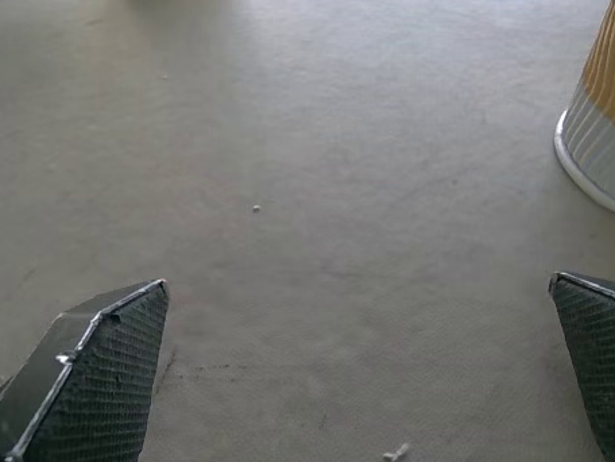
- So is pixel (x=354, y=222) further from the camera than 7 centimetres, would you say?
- yes
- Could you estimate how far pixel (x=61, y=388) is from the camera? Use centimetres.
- 6.4 centimetres
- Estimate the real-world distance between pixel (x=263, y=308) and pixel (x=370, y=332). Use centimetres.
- 2.4 centimetres
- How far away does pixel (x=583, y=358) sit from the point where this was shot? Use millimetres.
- 87 millimetres
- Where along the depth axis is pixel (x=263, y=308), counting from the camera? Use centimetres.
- 11.9 centimetres
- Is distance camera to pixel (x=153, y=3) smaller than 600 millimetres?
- yes
